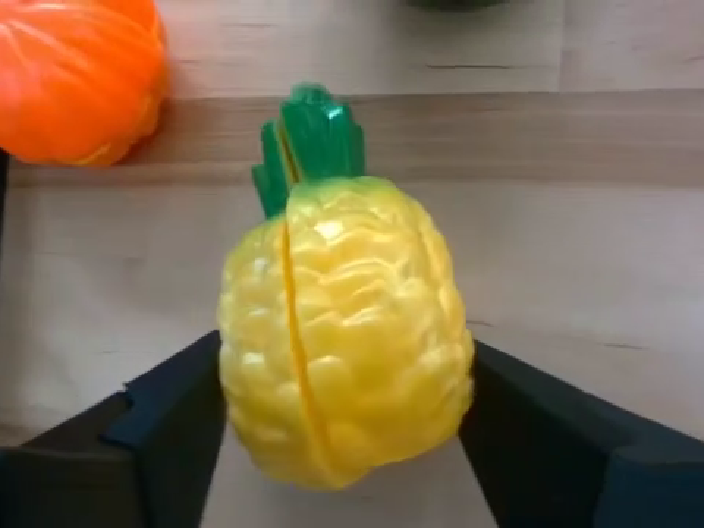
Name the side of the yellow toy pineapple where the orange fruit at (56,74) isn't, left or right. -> Right
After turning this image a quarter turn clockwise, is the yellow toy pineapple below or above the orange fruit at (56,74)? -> Below
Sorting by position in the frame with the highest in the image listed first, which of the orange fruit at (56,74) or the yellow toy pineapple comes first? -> The orange fruit
